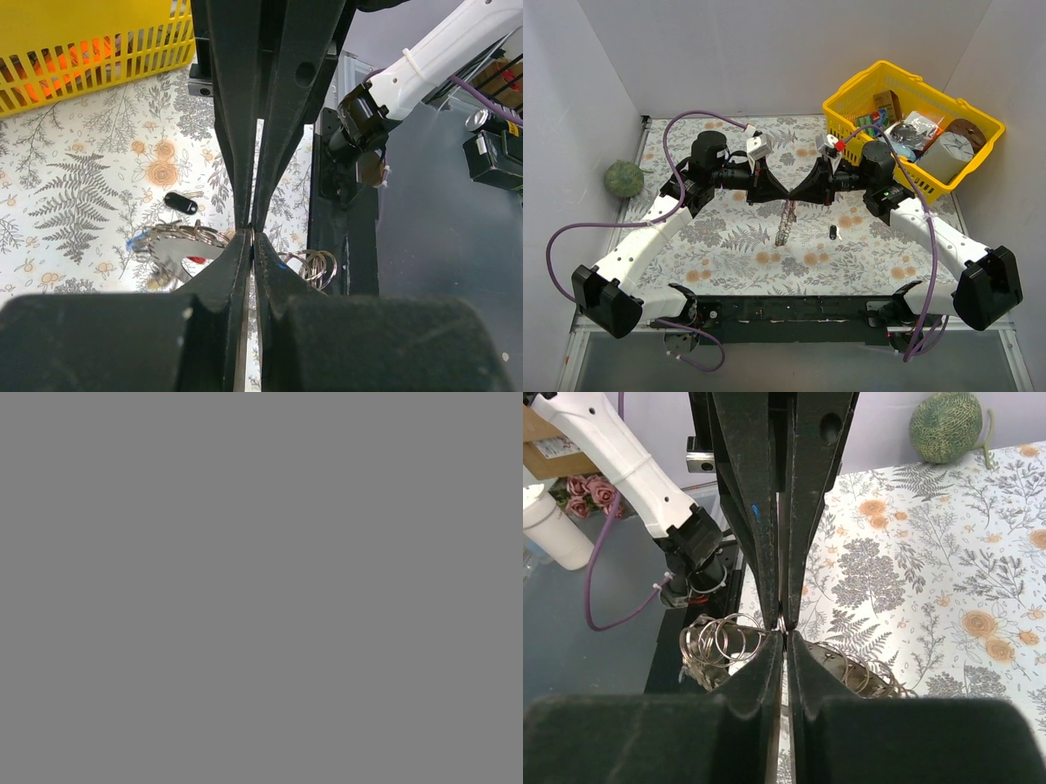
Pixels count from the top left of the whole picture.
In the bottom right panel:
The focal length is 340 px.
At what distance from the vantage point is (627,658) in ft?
1.759

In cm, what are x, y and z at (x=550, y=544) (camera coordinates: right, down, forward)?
(-45.3, -8.5, 66.0)

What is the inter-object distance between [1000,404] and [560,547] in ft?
2.896

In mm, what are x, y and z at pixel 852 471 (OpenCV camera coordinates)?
(150, -258, 755)

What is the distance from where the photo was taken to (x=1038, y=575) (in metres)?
0.452

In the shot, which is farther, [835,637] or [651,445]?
[651,445]

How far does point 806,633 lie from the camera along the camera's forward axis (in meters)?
0.484

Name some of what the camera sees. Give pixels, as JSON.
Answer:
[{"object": "keyring", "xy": [712, 642]}]

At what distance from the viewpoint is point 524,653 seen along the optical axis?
600mm

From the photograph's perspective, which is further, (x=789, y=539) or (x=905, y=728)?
(x=789, y=539)

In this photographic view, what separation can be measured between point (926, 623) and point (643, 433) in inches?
26.14

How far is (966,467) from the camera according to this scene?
0.621 meters

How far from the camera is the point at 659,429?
0.707 m

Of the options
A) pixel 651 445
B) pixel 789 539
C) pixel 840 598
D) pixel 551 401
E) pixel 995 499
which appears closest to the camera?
pixel 789 539

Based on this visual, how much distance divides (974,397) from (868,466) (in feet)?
0.758

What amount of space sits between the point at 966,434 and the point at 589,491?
0.782 metres

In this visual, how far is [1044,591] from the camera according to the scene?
17.12 inches

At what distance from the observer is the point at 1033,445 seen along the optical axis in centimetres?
61.7
